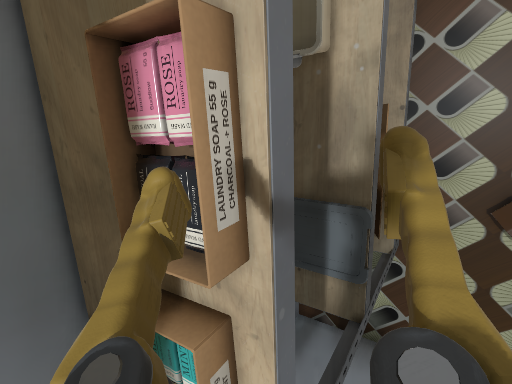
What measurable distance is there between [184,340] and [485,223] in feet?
3.306

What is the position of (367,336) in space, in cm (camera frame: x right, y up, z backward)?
(47.1, -61.1, -121.7)

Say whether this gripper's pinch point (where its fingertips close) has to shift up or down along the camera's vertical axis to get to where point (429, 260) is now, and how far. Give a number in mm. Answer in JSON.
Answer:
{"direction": "down", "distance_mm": 24}

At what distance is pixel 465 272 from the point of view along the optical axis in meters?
0.962

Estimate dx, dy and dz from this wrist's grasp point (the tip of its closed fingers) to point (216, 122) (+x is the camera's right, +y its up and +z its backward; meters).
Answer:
(-0.039, 0.044, -0.079)

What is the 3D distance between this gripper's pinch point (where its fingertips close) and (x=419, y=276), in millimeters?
79

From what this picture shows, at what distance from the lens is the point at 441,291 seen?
2.43 inches

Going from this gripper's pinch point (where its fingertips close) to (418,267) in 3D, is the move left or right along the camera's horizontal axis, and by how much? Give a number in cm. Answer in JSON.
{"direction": "right", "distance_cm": 2.9}

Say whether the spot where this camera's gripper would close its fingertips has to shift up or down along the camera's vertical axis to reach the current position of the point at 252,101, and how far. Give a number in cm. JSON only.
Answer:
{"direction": "up", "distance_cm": 6.4}

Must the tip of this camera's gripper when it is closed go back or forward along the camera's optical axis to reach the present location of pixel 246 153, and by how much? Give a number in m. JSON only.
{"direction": "forward", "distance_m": 0.109}

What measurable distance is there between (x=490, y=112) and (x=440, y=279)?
3.380ft

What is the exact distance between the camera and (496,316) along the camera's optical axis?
0.942 meters

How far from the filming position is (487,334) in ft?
0.174

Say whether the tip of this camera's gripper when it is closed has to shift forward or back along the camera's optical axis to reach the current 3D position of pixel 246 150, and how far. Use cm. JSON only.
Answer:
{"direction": "forward", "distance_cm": 10.8}

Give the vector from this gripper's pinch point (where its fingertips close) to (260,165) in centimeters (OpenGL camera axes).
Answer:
(-0.6, 1.4, -10.4)

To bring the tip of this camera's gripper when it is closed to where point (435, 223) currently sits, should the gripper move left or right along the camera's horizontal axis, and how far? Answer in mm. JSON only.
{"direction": "right", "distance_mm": 40}

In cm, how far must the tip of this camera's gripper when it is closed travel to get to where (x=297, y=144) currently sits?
53.1

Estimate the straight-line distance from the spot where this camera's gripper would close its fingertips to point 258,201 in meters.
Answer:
0.115

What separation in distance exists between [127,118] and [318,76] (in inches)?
17.11

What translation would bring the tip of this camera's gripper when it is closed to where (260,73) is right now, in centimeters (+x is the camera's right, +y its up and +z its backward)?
(-0.6, 8.3, -8.4)
